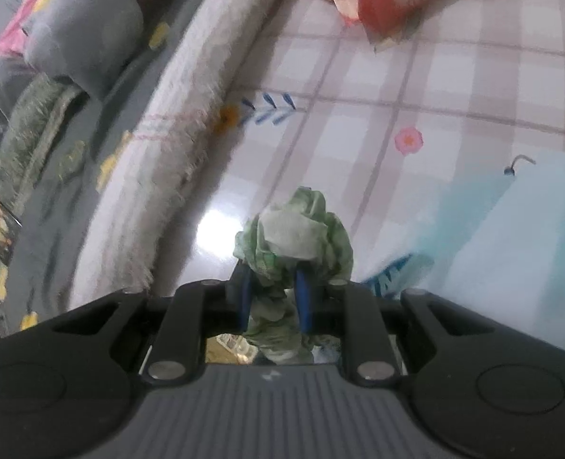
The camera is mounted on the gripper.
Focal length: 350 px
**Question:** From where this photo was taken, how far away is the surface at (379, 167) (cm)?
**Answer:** Around 24.4 cm.

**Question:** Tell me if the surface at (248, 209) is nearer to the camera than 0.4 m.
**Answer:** Yes

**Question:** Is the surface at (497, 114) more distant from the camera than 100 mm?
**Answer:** Yes

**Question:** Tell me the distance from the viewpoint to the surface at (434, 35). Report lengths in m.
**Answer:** 0.254 m or so.

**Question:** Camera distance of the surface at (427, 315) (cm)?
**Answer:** Its depth is about 7.9 cm.

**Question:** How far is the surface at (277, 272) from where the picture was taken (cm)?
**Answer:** Looks like 11.9 cm.

